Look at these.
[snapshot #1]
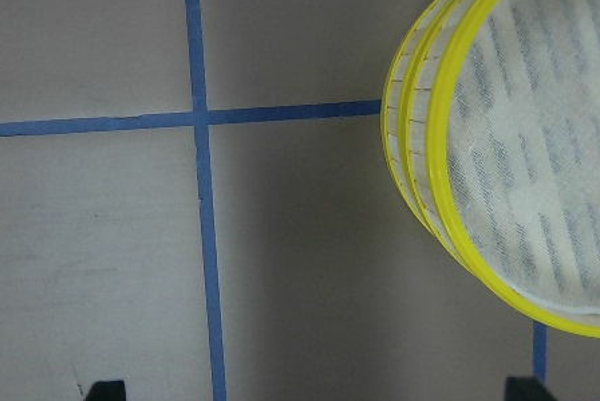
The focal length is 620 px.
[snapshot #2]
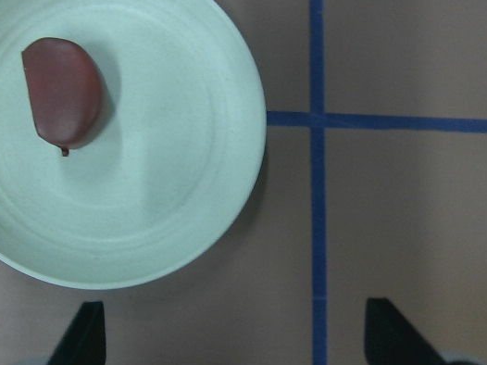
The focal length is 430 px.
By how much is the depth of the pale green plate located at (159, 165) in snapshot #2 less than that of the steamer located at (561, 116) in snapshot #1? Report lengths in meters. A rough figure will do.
0.08 m

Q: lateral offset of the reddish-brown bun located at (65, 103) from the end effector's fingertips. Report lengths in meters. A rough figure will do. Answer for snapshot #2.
0.09 m to the left

